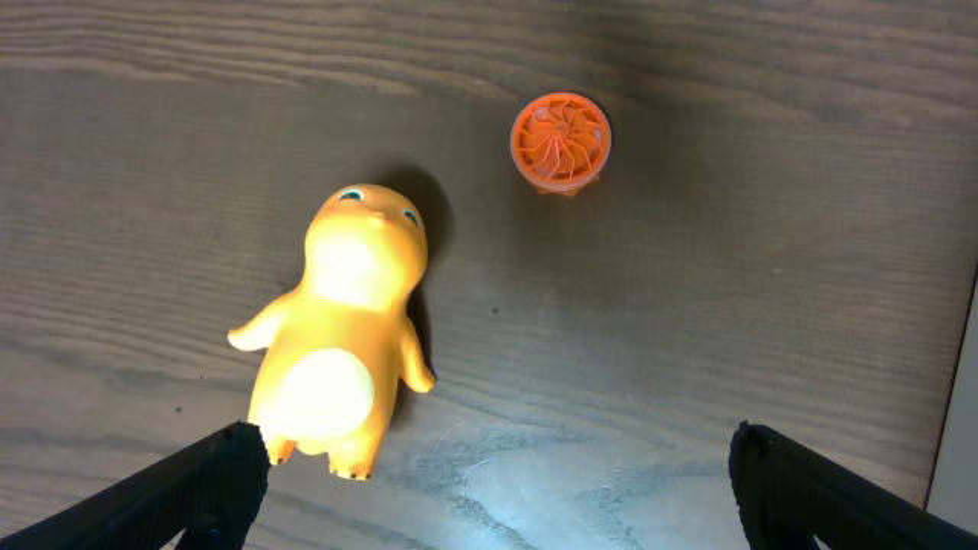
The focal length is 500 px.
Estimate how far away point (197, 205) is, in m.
0.310
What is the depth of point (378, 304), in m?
0.237
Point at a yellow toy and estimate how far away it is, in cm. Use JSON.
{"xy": [333, 329], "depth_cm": 22.6}
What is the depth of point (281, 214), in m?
0.300
